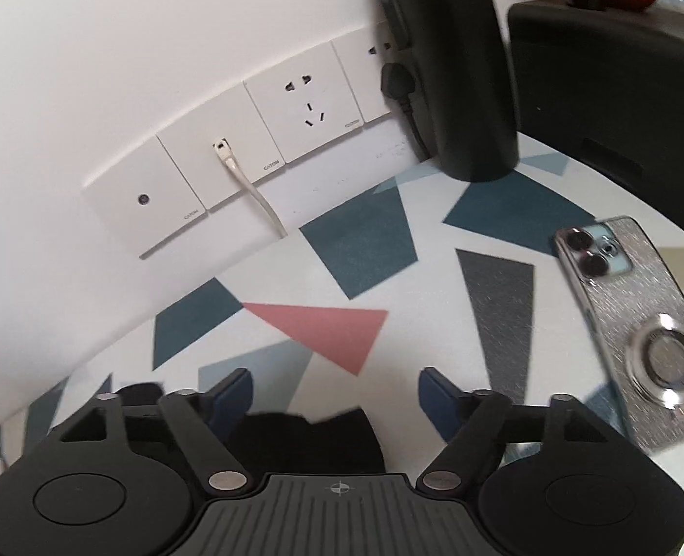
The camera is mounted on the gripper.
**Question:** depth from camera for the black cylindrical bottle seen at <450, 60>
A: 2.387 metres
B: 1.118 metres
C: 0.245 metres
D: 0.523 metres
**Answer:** C

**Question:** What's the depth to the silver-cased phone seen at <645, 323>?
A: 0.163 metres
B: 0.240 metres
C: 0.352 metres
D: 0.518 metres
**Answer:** A

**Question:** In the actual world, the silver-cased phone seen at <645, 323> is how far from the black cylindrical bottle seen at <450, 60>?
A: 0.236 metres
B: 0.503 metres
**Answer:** A

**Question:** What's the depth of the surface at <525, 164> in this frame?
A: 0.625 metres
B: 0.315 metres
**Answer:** B

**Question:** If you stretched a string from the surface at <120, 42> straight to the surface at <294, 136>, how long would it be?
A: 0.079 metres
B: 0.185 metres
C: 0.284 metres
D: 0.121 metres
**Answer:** B

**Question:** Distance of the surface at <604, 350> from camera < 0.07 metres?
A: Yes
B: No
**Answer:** B

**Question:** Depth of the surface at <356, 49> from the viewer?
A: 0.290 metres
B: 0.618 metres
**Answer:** A

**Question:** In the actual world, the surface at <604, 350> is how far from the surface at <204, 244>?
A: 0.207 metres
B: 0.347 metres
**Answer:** B

